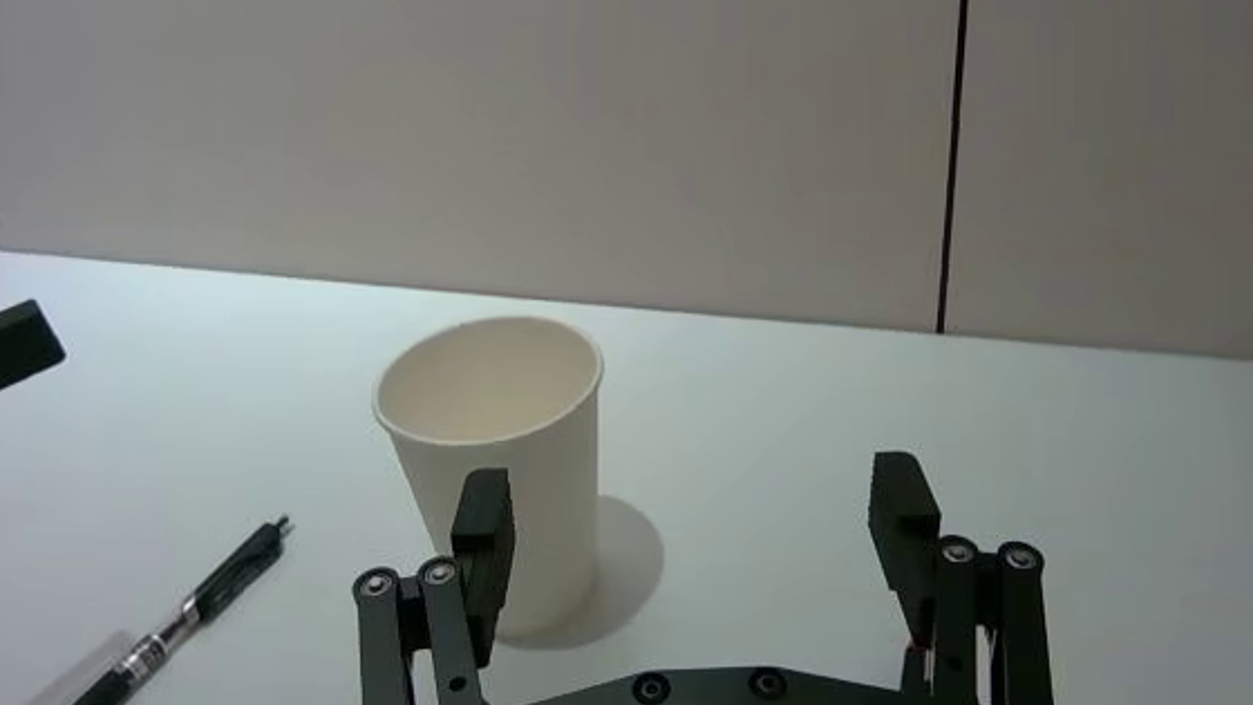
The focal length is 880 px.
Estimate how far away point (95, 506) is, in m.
0.455
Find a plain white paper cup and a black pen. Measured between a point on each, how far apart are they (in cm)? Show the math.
Plain white paper cup: at (497, 390), depth ≈ 38.5 cm
Black pen: at (258, 551), depth ≈ 40.8 cm
Offset in the image plane ≈ 14.1 cm
Depth offset = 40.8 - 38.5 = 2.3 cm
Straight-line distance = sqrt(offset in the image plane^2 + depth offset^2) = sqrt(14.1^2 + 2.3^2) = 14.3 cm
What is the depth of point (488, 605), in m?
0.142
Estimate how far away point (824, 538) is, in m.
0.409
